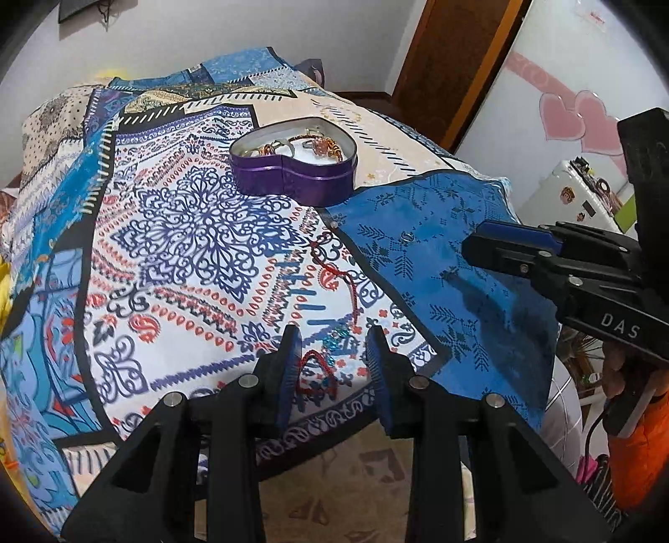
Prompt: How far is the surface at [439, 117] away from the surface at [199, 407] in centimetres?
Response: 206.4 centimetres

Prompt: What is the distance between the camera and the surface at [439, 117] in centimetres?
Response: 155.8 centimetres

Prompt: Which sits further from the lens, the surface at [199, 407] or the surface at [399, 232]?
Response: The surface at [399, 232]

